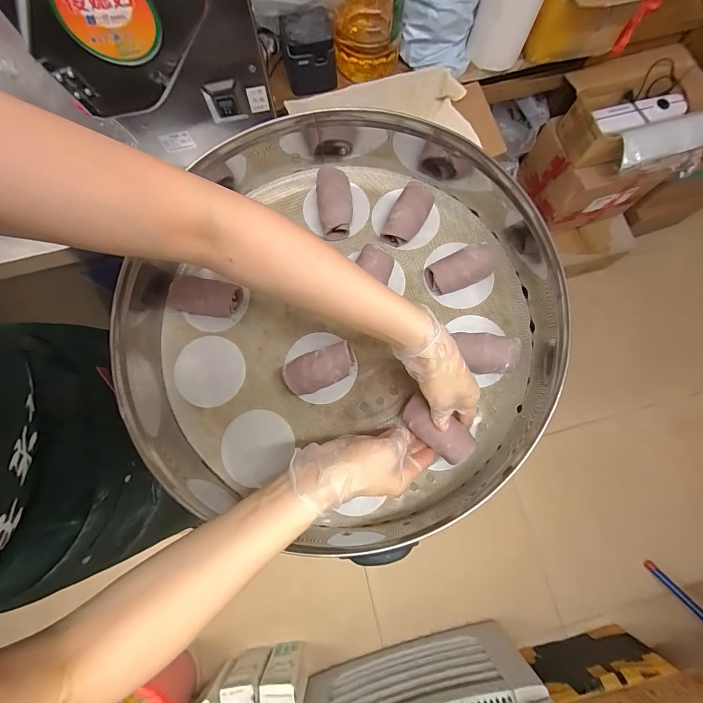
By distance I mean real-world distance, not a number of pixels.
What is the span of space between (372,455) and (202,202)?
0.250 metres

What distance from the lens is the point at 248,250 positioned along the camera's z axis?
0.281 m

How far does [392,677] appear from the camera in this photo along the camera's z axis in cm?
100.5

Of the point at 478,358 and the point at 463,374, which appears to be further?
the point at 478,358

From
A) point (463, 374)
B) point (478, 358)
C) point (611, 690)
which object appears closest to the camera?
point (463, 374)

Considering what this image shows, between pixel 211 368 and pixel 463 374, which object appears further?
pixel 211 368

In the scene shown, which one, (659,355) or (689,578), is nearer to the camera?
(689,578)

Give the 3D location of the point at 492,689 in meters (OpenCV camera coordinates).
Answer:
(0.352, 0.847, 0.877)

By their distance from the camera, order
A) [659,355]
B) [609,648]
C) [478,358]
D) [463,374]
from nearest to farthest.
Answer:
[463,374] < [478,358] < [609,648] < [659,355]

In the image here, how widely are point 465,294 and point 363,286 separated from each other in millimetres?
236

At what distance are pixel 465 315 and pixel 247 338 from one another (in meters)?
0.302

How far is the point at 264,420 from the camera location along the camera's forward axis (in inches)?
18.45

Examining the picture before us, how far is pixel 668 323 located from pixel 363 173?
1498mm

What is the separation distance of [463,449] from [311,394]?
0.660 feet

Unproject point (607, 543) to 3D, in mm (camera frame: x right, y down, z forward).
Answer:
(881, 662, 1205)

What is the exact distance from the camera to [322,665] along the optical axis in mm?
1114

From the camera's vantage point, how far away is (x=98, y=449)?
0.405m

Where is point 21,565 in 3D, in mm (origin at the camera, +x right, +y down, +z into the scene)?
(-328, 213, 347)

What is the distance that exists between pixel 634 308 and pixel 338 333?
57.13 inches

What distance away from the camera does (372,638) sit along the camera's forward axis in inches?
45.35

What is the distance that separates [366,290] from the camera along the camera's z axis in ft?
1.000

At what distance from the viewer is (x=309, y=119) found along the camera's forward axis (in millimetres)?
434

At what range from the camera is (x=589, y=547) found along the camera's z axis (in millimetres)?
1212
